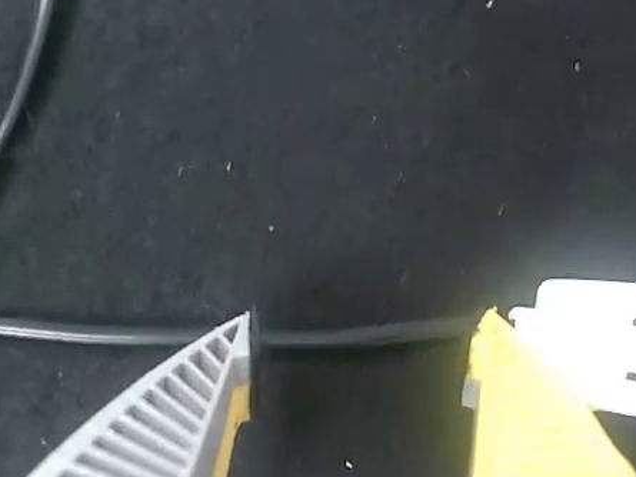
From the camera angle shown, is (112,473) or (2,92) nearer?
(112,473)

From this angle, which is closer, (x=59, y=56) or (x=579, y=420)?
(x=579, y=420)

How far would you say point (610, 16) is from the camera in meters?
0.173

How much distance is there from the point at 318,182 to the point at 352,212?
0.036 ft

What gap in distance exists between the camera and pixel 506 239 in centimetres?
16.2

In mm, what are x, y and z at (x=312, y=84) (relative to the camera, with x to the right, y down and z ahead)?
(-1, -37, 157)

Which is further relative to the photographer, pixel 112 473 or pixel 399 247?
pixel 399 247

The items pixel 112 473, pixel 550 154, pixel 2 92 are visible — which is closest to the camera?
pixel 112 473

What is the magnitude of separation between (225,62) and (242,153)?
0.072 ft

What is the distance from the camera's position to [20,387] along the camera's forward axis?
139 mm

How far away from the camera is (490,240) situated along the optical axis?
0.161 metres

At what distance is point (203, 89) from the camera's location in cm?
15.2

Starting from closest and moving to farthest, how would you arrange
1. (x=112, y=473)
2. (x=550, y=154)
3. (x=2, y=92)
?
(x=112, y=473) < (x=2, y=92) < (x=550, y=154)

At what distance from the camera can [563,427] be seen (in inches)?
3.82

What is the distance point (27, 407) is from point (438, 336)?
93 mm

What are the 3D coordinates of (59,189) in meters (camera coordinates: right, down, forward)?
(-0.057, -0.011, 0.144)

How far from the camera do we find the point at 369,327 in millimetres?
154

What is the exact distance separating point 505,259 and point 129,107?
97 mm

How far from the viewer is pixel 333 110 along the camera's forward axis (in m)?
0.157

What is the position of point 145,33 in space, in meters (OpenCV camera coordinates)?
(-0.040, -0.047, 0.151)

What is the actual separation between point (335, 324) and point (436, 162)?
0.047 m

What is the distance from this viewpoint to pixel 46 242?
0.143 meters
